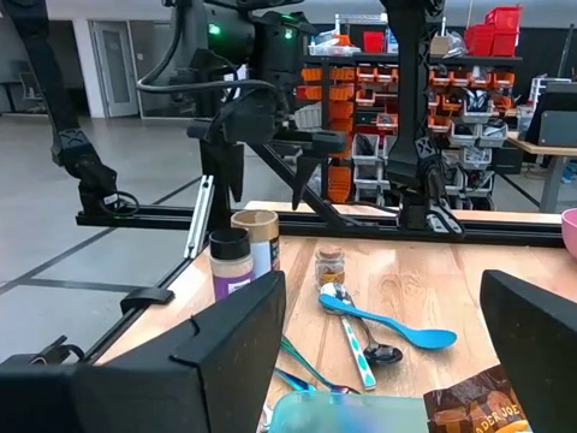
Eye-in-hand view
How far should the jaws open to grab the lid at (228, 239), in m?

about 0.042 m

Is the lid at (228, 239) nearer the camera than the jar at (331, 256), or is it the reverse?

the lid

